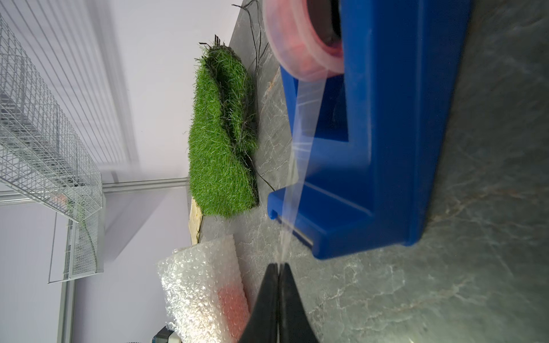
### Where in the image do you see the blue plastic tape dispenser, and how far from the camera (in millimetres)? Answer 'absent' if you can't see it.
(386,149), 71 mm

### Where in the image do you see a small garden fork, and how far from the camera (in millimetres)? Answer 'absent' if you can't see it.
absent

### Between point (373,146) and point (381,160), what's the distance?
The straight-line distance between point (373,146) and point (381,160) is 7 mm.

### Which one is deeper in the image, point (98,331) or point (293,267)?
As for point (293,267) and point (98,331), the farther away is point (98,331).

